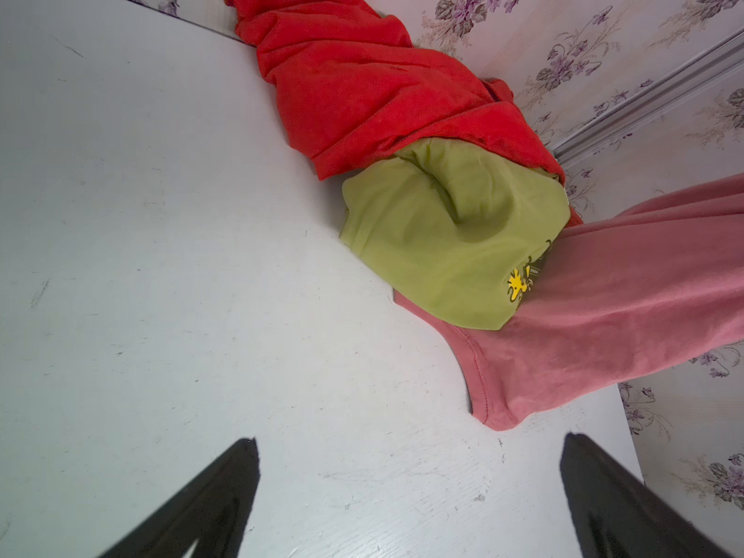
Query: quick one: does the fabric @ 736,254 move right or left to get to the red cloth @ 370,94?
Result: Left
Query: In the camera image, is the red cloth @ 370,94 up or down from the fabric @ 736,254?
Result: Up
